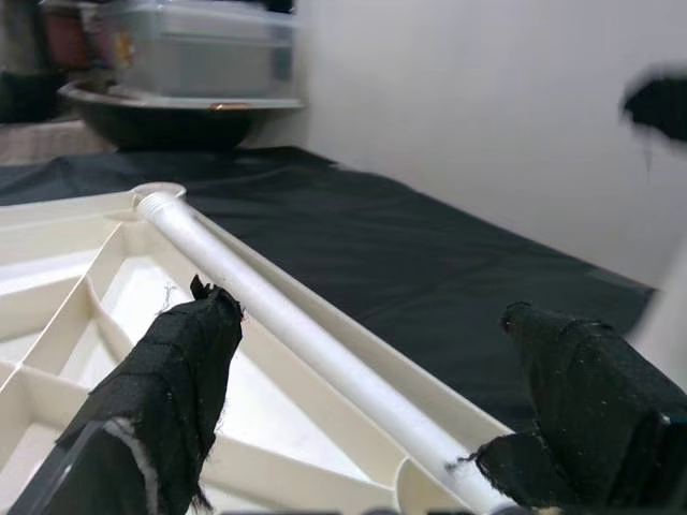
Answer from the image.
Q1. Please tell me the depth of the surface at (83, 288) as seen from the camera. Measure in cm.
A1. Around 30.6cm.

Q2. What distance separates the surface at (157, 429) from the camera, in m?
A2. Close to 0.064m.

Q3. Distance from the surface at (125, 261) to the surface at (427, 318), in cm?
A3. It's about 26.8cm.

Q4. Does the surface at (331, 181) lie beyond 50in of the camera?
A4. no

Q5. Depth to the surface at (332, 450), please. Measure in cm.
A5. Depth: 22.8cm.

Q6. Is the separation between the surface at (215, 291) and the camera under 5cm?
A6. no

